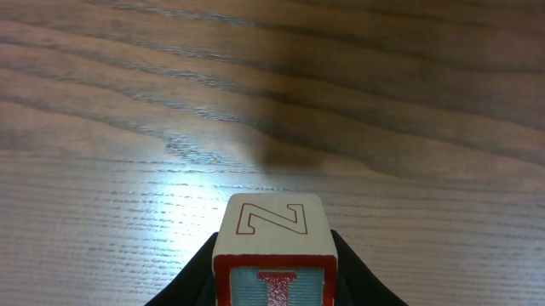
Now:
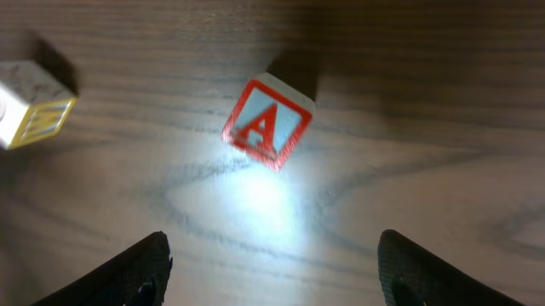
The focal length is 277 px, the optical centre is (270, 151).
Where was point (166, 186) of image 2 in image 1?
out of view
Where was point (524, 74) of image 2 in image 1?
out of view
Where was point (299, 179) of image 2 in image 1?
out of view
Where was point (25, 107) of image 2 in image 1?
out of view
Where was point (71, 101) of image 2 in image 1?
out of view
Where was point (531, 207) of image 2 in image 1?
out of view
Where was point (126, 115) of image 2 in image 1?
out of view
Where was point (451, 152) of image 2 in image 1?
out of view
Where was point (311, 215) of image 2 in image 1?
out of view
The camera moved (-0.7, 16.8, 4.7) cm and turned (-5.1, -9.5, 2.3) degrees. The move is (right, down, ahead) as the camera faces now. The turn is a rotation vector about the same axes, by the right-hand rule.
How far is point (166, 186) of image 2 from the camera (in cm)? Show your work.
Match in image 1: out of view, so can't triangulate
Depth by eye ≈ 16.5 cm
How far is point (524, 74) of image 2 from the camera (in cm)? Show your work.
Match in image 1: out of view, so can't triangulate
Depth by eye ≈ 11.7 cm
